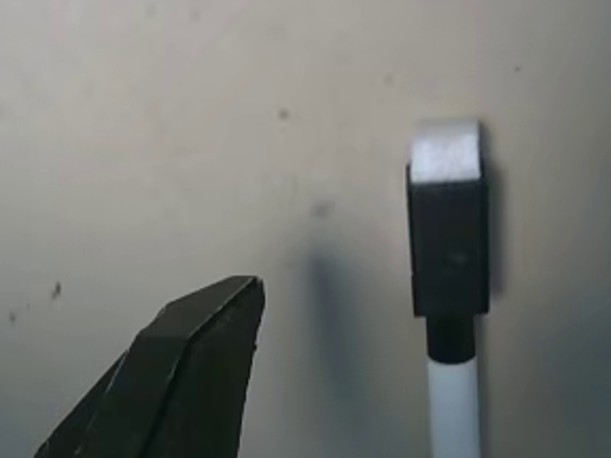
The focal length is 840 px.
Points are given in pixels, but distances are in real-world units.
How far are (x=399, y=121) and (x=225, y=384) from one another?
51 millimetres

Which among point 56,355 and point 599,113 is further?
point 56,355

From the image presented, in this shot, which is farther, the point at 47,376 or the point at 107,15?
the point at 47,376

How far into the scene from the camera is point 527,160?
133 mm

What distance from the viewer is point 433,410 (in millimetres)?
152

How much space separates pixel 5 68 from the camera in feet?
0.45

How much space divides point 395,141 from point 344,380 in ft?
0.16

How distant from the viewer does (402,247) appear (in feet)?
0.47

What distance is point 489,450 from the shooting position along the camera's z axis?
0.520 ft

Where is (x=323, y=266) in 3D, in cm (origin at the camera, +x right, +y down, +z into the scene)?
(0.4, 0.6, 14.5)

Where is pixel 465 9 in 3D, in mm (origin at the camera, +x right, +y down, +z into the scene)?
(25, -33, 124)

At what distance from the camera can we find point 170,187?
14.2 cm

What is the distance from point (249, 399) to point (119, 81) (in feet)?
0.21

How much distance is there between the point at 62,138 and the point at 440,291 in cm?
6.6

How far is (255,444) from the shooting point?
0.16 meters

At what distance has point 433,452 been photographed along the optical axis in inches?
6.22

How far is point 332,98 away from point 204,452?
6.0 centimetres

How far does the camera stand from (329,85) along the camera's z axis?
0.432 feet

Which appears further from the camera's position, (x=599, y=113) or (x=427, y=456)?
(x=427, y=456)

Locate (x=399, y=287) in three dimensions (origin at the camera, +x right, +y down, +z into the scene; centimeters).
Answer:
(1.7, 1.0, 14.5)

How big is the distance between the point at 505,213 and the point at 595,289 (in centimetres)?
2.2
